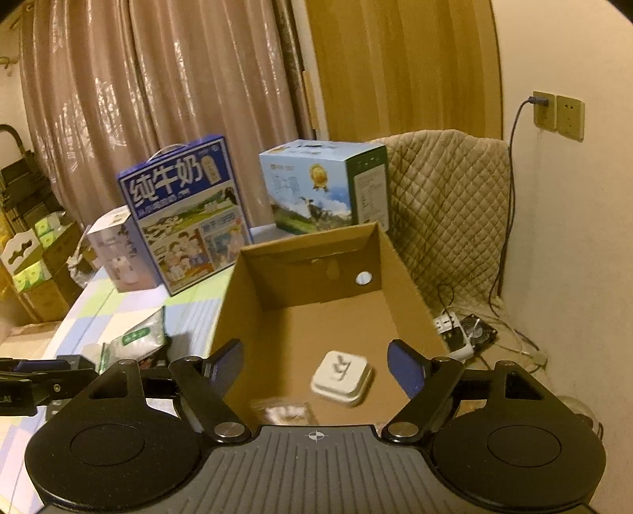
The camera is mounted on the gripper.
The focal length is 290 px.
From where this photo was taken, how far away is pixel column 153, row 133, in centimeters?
128.3 centimeters from the camera.
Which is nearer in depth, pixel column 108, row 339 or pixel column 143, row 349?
Pixel column 143, row 349 is closer.
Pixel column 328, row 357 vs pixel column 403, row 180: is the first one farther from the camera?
no
